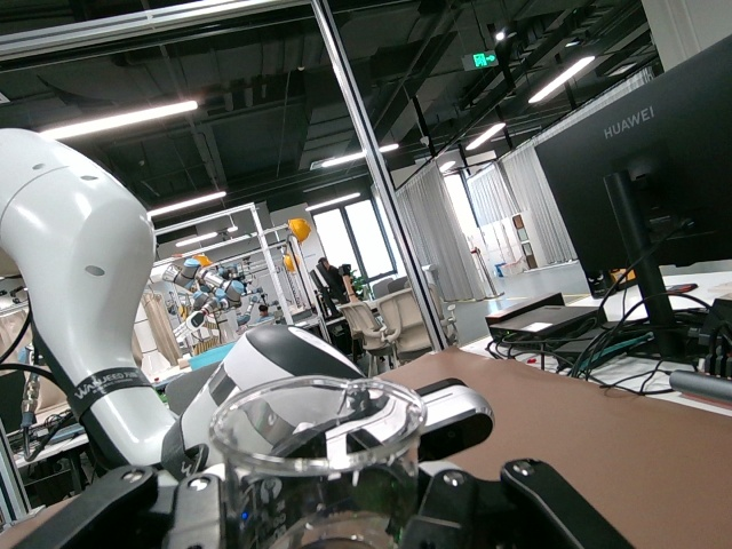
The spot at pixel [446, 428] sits nineteen centimetres from the camera.
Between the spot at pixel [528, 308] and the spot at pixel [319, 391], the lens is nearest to the spot at pixel [319, 391].
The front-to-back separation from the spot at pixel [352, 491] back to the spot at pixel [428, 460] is ten centimetres.
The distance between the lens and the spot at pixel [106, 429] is thirty-six centimetres.
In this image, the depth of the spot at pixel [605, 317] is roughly one hundred centimetres.
